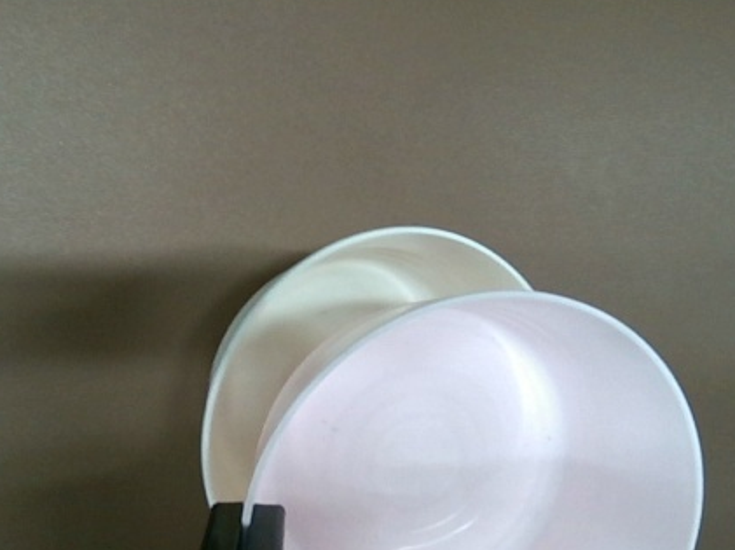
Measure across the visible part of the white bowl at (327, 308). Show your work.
Actual span ≈ 11.3 cm
Edges: (202, 428), (465, 237)
Span in the image = √((465 - 202)² + (428 - 237)²) = 325 px
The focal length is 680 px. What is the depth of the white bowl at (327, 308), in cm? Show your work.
Distance = focal length · actual span / span in the image = 680 · 11.3 / 325 = 23.6 cm
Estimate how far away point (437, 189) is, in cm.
25.1
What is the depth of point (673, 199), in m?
0.290
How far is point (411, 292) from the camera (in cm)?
24.3
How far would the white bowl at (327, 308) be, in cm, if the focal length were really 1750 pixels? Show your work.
Distance = focal length · actual span / span in the image = 1750 · 11.3 / 325 = 60.8 cm
